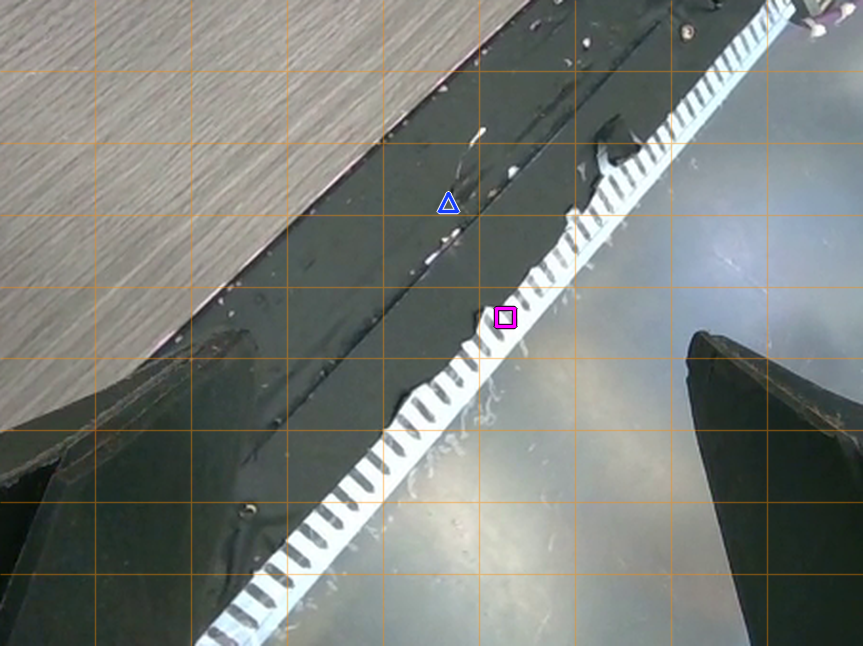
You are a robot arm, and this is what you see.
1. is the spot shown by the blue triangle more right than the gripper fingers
No.
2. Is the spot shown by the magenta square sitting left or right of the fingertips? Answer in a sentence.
To center on the spot shown by the magenta square, the arm must translate right.
